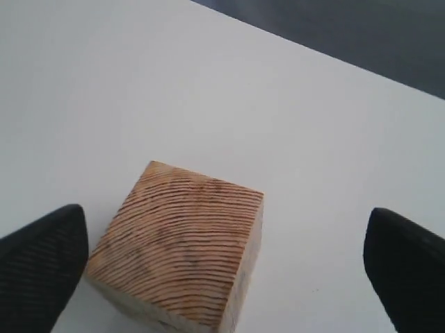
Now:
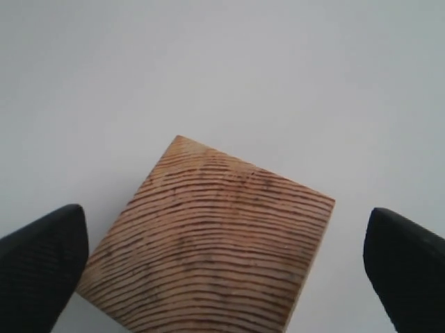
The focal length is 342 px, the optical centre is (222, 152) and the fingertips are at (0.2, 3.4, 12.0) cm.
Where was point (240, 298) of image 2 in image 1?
[206, 261]
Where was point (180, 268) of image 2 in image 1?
[162, 249]
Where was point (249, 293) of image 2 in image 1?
[211, 257]
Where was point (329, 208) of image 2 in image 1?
[259, 199]
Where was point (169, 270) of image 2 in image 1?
[154, 251]
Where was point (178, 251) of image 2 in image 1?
[159, 238]
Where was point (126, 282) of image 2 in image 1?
[123, 263]
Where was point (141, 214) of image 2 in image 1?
[129, 216]
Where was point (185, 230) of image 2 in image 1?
[163, 223]
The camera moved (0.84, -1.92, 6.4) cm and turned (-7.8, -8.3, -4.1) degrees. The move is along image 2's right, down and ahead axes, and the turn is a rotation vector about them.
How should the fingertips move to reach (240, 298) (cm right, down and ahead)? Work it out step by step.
Match in image 1: (206, 261)
Lens distortion: small
With the camera's turn undone = (206, 261) rotated by (7.8, 8.3, 4.1) degrees = (250, 212)
Parallax in y = 212 − 298 = -86 px
Pixels from centre = 212 − 152 = 60 px
Depth = (focal length × move down − pixels from centre × move ahead) / parallax = (342 × (-1.92) − 60 × 6.4) / (-86) = (-656.64 − 384) / (-86) = -1040.64 / (-86) = 12.1 cm
Right of the camera = (x − centre x) × depth / focal length = (240 − 222) × 12.1 / 342 = 0.6 cm
Down from the camera = (y − centre y) × depth / focal length = (298 − 152) × 12.1 / 342 = 5.2 cm
Offset = (right, down, depth) − fingertips = (0.6, 5.2, 12.1) − (0.2, 3.4, 12.0) = (0.4, 1.8, 0.1) cm
Between the fingers? maybe
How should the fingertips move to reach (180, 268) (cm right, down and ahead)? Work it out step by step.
Match in image 1: (162, 249)
Lens distortion: small
With the camera's turn undone = (162, 249) rotated by (7.8, 8.3, 4.1) degrees = (208, 197)
Parallax in y = 197 − 268 = -71 px
Pixels from centre = 197 − 152 = 45 px
Depth = (focal length × move down − pixels from centre × move ahead) / parallax = (342 × (-1.92) − 45 × 6.4) / (-71) = (-656.64 − 288) / (-71) = -944.64 / (-71) = 13.3 cm
Right of the camera = (x − centre x) × depth / focal length = (180 − 222) × 13.3 / 342 = -1.6 cm
Down from the camera = (y − centre y) × depth / focal length = (268 − 152) × 13.3 / 342 = 4.5 cm
Offset = (right, down, depth) − fingertips = (-1.6, 4.5, 13.3) − (0.2, 3.4, 12.0) = (-1.8, 1.1, 1.3) cm
Between the fingers? maybe
